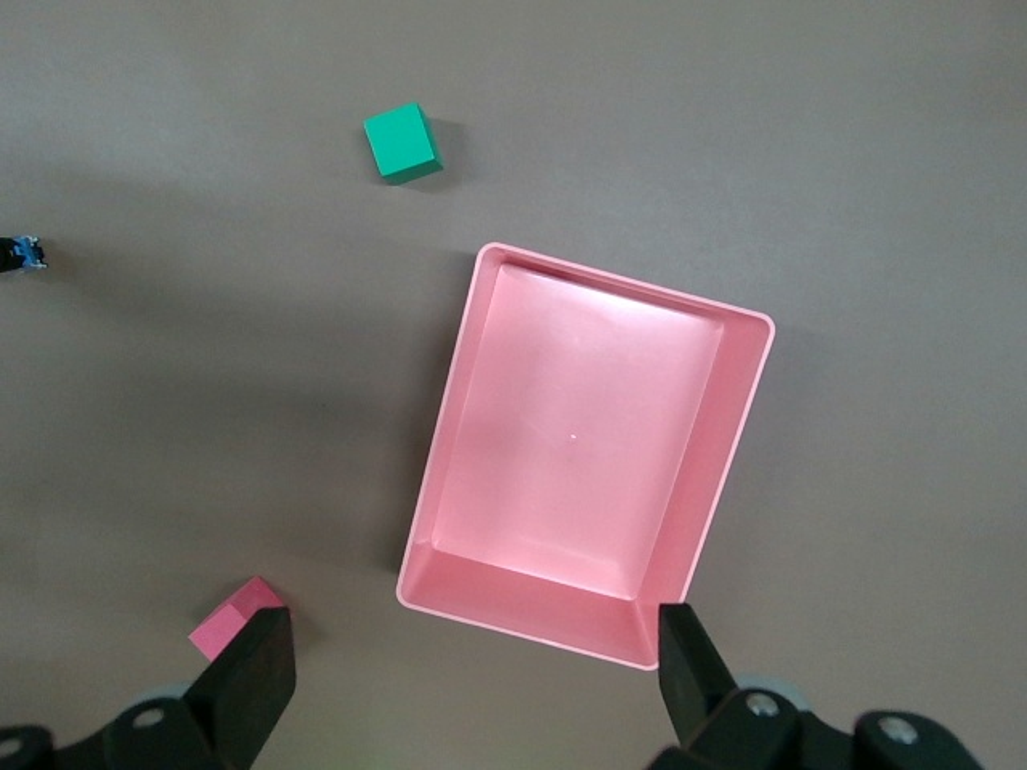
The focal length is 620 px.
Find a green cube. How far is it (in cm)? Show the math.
Position in the image: (403, 141)
Endpoints: (391, 109), (414, 179)
Apparent span = sqrt((414 - 391)^2 + (179 - 109)^2) = 74 px
Physical span ≈ 5.9 cm
Distance from the camera = focal length * physical span / apparent span = 620 * 5.9 / 74 = 49.4 cm
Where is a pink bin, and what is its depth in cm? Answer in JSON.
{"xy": [730, 433], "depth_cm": 51.3}
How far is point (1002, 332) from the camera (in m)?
0.568
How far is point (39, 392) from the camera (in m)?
0.632
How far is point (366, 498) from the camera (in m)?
0.632
